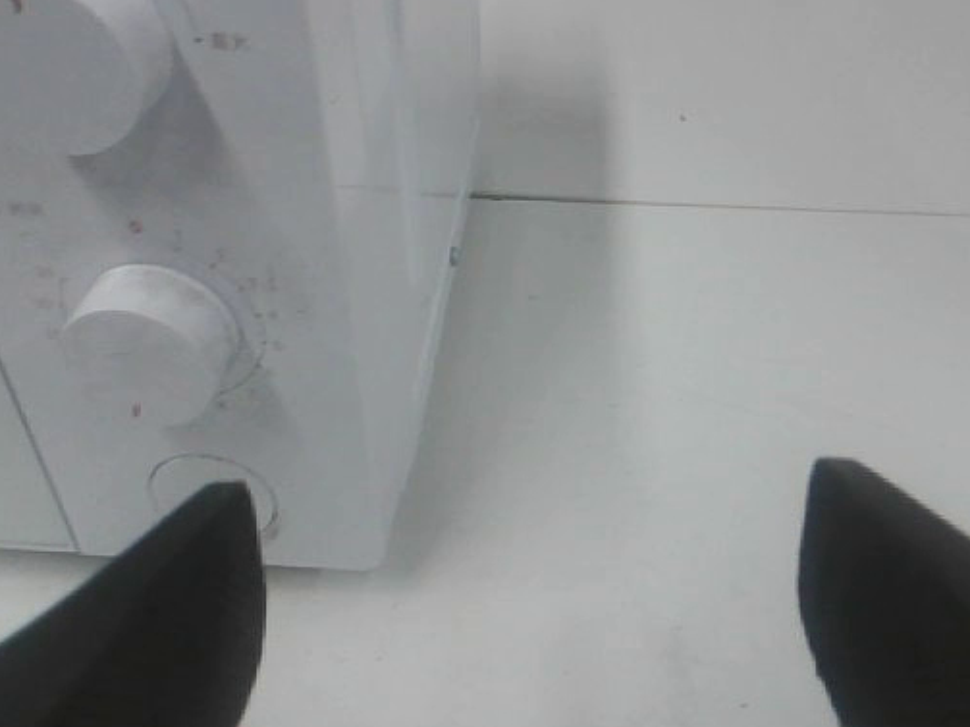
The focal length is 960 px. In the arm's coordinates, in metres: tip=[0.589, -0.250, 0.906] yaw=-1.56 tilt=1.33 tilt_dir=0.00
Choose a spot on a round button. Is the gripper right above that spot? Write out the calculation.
Round button: at (56, 43)
Where the gripper would land: below the image
Error right in the image ≈ -0.083 m
Error up in the image ≈ 0.087 m
Image right, in the arm's axes = (cos(yaw), sin(yaw)) = (cos(-1.56), sin(-1.56)) = (0.011, -1.000)
Image up, in the arm's axes = (-sin(yaw), cos(yaw)) = (1.000, 0.011)
Move = error right × image right + error up × image up = -0.083 × (0.011, -1.000) + 0.087 × (1.000, 0.011) = (0.086, 0.084) m
Target = tip + move = (0.589, -0.250) + (0.086, 0.084) = (0.675, -0.166) m
Distance to move = √(0.086² + 0.084²) = 0.120 m
Lined up (within 0.02 m)? 0.120 ≥ 0.02, so no
